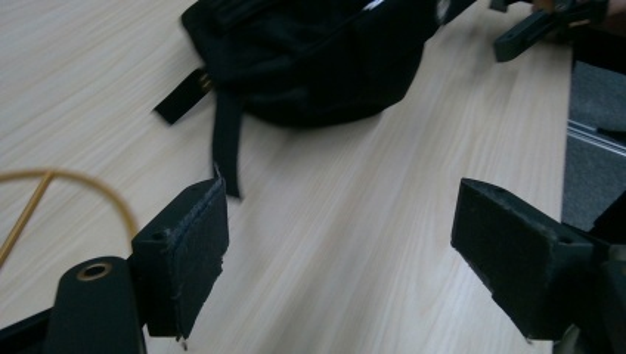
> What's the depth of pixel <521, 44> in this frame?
0.248 meters.
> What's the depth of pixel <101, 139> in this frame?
0.232 meters.
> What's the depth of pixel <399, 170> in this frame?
0.233 meters.
